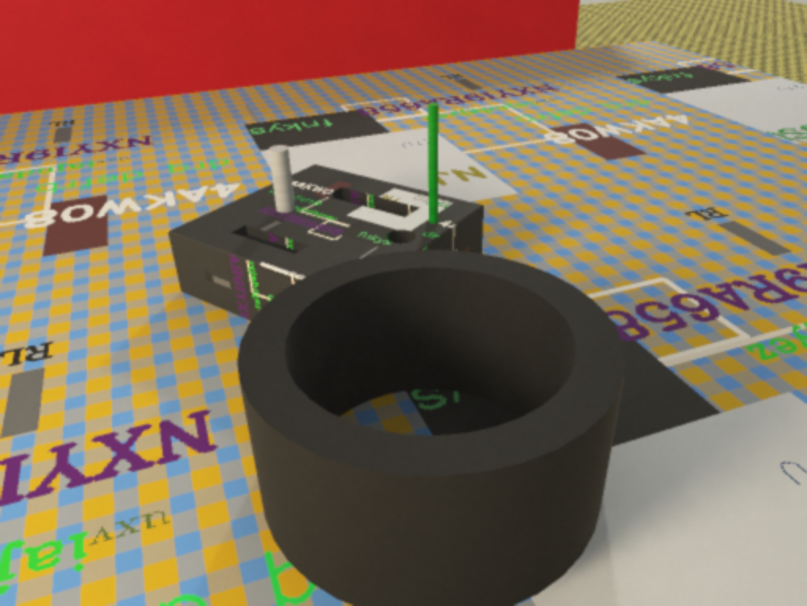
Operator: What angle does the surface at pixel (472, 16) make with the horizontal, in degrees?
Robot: 90 deg.
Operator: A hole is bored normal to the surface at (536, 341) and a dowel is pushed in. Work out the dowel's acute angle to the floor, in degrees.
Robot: 0 deg.
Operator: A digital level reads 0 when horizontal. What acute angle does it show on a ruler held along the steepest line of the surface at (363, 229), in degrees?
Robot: 0 deg.
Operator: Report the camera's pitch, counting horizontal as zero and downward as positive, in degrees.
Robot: 32 deg.
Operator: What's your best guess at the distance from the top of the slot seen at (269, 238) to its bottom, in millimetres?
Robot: 4 millimeters.
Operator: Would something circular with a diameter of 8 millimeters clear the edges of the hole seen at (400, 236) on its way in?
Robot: Yep.
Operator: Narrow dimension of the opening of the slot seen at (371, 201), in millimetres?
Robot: 12 millimeters.
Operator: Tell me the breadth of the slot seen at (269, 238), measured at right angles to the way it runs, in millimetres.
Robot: 8 millimeters.
